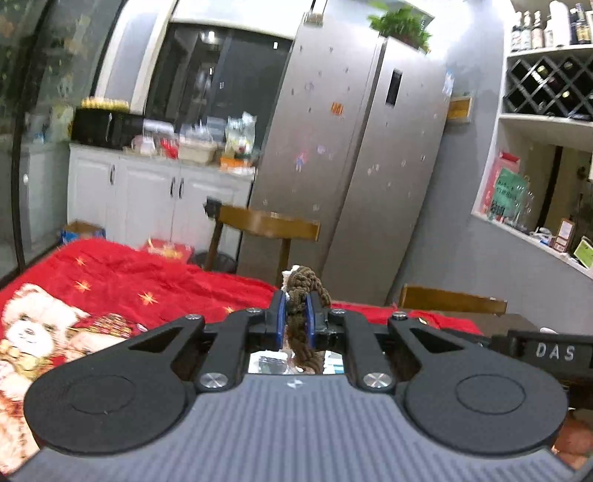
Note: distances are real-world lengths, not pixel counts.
Question: Give an estimate of the distance between the spot at pixel <90, 91> and the spot at pixel <219, 128>.
Answer: 1.2 meters

Question: How long would a straight line from the spot at pixel <396, 157> to the red bear-print tablecloth seen at <129, 281> be?
Answer: 1.3 meters

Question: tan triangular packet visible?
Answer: no

Question: Can you see the silver fridge?
Answer: yes

Question: Locate a cardboard box and estimate the distance from the camera (metres).
Answer: <81, 230>, 1.5 meters

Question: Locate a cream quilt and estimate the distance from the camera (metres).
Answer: not found

